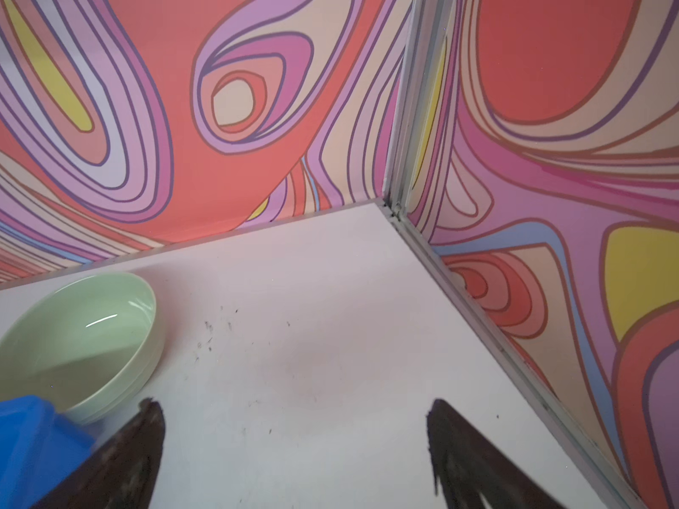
Depth estimate for the point at column 187, row 356, please. Tell me briefly.
=> About 31.0 centimeters from the camera.
How far away does the point at column 596, row 87 sit from the point where this was shot? Tell me briefly.
=> Roughly 25.7 centimeters from the viewpoint.
Estimate the camera's range to the point at column 189, row 482. Tell me briefly.
=> Roughly 23.4 centimeters.
Of the point at column 499, row 322 and the point at column 255, row 30, which has the smaller depth? Answer in a sentence.
=> The closer one is the point at column 255, row 30.
Check: the point at column 215, row 316 nearer than 80 centimeters to camera? Return a boolean.
=> true
